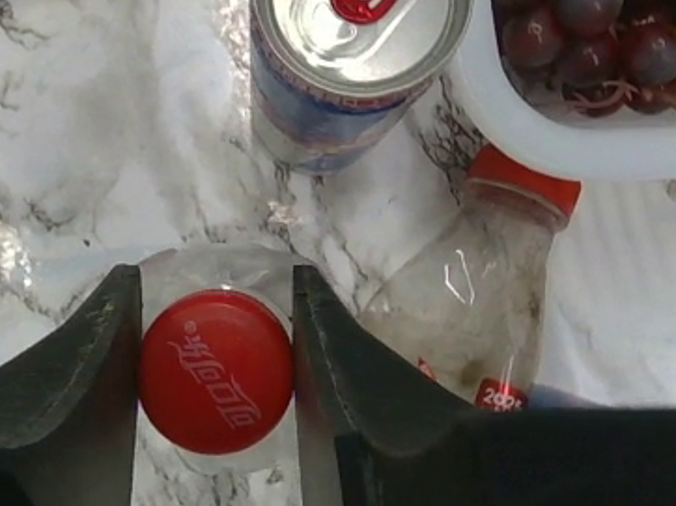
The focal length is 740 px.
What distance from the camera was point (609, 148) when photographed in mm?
203

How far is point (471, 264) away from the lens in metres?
0.278

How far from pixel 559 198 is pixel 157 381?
0.185 m

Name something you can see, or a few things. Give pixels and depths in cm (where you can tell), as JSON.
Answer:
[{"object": "upright clear bottle", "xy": [264, 264]}, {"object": "red bottle cap", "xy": [217, 372], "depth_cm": 12.9}, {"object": "silver-blue soda can", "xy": [357, 15], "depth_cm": 16.8}]

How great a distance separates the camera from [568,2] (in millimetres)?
238

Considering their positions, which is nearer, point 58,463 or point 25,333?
point 58,463

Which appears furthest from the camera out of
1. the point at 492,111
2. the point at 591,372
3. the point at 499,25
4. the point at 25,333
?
the point at 591,372

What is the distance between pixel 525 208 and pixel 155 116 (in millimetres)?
148

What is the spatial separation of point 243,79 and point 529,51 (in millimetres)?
113

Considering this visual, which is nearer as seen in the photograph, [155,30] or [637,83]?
[637,83]

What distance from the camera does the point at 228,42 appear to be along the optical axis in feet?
0.975

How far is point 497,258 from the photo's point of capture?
270 millimetres

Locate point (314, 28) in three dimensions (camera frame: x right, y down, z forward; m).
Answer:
(-0.005, -0.052, 0.168)

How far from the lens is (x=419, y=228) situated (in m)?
0.304

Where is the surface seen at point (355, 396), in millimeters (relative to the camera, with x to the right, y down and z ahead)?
(2, 16, 84)

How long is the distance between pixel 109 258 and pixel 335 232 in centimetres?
9.2

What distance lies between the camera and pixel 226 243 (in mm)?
295

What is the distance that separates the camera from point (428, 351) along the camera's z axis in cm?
27.1
